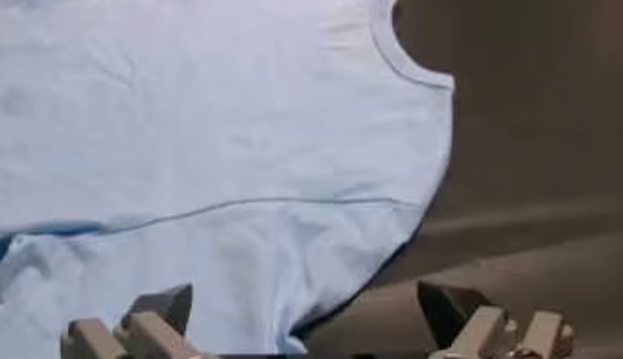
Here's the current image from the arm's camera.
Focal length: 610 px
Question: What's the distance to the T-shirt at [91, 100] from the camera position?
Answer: 16.1 inches

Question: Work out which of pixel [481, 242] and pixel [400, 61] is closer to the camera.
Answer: Pixel [481, 242]

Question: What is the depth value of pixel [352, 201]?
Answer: 12.6 inches

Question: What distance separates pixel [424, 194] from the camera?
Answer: 12.7 inches

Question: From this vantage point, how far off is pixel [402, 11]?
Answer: 19.4 inches

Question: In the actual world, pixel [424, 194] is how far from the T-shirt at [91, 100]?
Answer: 9.3 inches

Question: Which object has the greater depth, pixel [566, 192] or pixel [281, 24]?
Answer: Pixel [281, 24]

